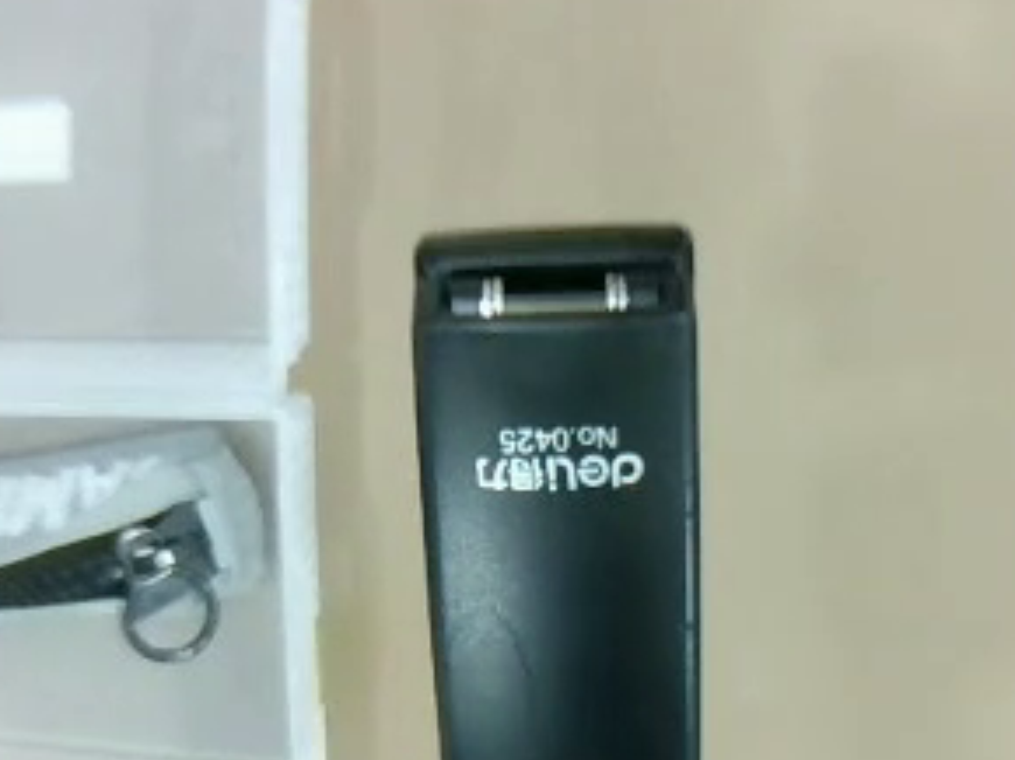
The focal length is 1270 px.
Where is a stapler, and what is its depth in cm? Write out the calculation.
Position in the image: (568, 639)
Endpoints: (438, 716), (697, 712)
Size in the image = √((697 − 438)² + (716 − 712)²) = 259 px
Real size ≈ 2.5 cm
Distance = focal length × real size / size in the image = 1270 × 2.5 / 259 = 12.3 cm
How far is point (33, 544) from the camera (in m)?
0.514
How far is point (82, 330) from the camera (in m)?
0.546
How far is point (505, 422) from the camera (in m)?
0.113
